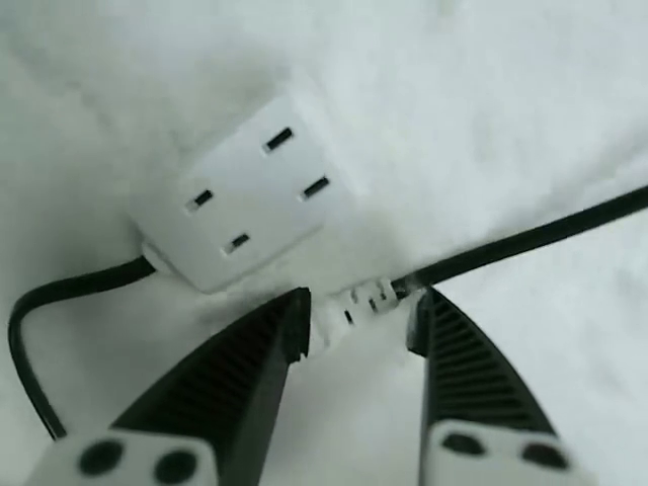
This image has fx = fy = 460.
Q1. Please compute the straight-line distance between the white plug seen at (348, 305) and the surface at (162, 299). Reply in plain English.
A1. I get 0.054m.

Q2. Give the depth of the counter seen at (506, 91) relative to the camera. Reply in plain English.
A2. About 0.104m.

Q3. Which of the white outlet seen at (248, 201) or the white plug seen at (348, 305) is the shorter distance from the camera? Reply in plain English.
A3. The white outlet is in front.

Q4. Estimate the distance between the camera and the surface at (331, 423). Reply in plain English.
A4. Estimated at 0.152m.

